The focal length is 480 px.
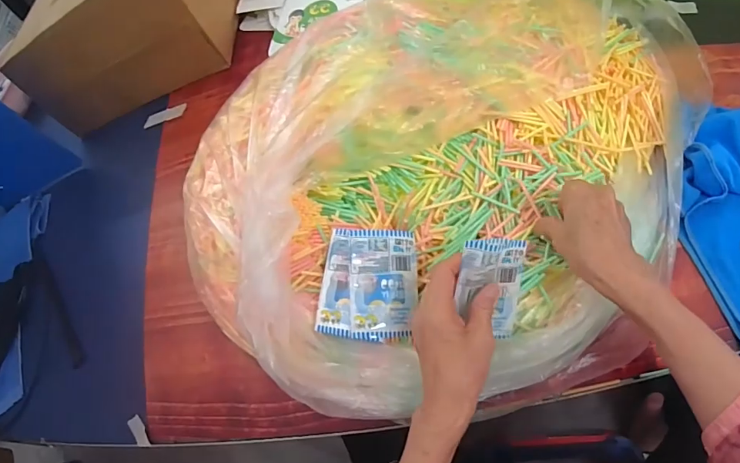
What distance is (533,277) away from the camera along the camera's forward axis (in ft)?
1.454

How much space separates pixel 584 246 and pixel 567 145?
0.552 ft

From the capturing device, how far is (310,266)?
0.497 metres

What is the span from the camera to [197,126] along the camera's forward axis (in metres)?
0.718

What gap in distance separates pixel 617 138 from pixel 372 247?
0.966 feet

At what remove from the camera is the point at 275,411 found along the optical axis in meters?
0.526

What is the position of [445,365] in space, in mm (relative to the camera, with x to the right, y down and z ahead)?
(58, 106, 364)

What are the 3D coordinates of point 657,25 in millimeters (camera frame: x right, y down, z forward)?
(331, -258, 460)

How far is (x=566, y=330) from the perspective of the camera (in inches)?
15.46

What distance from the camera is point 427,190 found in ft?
1.714

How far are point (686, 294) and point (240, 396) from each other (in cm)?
52.6

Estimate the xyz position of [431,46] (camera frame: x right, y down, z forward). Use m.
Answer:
(0.063, -0.213, 0.516)

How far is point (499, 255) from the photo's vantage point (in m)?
0.415

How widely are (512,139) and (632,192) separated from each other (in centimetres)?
14.5

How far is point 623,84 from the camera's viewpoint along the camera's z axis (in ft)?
1.566

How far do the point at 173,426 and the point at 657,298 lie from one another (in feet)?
1.930

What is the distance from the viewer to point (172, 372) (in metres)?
0.579

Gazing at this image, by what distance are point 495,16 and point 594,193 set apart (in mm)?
284
